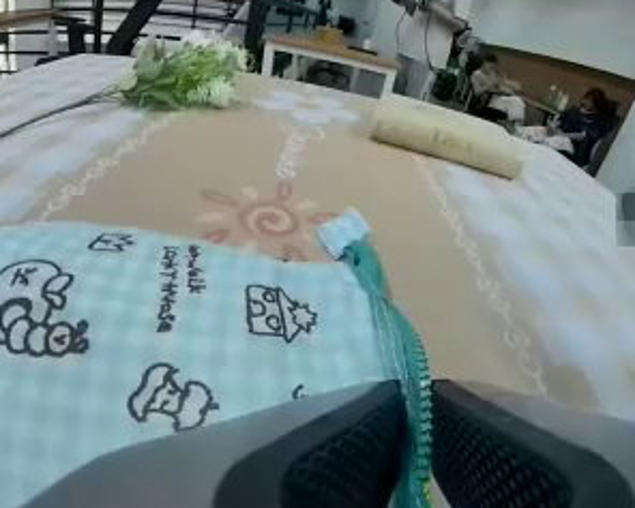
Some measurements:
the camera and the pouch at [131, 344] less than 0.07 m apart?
Nope
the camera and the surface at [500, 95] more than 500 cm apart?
Nope
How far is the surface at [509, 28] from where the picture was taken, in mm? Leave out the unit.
3889
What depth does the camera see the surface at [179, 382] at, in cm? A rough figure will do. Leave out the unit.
10
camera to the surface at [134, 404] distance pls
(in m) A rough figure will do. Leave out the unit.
0.10
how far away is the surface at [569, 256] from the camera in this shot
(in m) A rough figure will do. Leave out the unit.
0.26
